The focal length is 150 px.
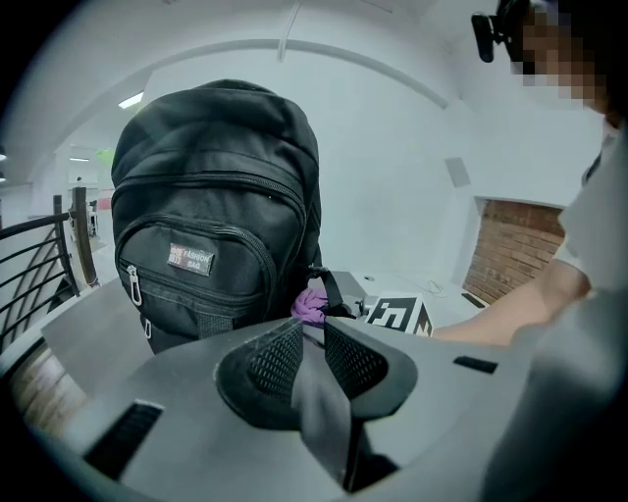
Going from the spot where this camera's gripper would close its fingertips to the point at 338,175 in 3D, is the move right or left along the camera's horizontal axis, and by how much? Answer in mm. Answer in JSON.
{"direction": "right", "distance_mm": 120}

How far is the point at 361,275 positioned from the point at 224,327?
2.739 feet

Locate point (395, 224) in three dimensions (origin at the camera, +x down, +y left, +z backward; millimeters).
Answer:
(-137, -516, -857)

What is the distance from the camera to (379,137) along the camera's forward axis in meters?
0.703

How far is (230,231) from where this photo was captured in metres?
0.124

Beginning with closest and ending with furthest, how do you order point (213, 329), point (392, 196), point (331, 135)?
point (213, 329) < point (331, 135) < point (392, 196)

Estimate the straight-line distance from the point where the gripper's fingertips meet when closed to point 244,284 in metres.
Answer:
0.072

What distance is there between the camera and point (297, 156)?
0.135 metres

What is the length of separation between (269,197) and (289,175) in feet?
0.101

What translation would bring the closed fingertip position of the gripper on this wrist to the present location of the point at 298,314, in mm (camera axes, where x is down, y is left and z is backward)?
(64, 34, -129)

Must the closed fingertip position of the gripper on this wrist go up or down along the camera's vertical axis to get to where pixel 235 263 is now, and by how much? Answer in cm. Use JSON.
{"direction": "up", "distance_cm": 3.8}

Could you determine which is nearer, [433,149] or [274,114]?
[274,114]

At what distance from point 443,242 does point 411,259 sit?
0.321m

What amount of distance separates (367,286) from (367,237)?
0.293 meters

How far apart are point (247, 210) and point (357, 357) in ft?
0.448

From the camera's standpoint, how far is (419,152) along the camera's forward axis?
2.459ft

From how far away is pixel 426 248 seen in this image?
0.941m

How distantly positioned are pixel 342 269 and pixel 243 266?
2.664 feet

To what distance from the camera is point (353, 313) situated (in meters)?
0.215

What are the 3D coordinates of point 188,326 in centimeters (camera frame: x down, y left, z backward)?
(8.6, 13.1, -11.6)

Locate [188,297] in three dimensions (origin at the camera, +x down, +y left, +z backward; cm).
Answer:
(5.4, 12.9, -12.1)

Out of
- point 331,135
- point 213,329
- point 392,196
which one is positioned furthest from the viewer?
point 392,196

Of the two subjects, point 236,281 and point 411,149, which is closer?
point 236,281

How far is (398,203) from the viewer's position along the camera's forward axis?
0.825 metres

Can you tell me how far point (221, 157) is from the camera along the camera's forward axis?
124 millimetres

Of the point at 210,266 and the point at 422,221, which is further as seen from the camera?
the point at 422,221

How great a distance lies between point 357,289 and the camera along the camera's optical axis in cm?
69.5
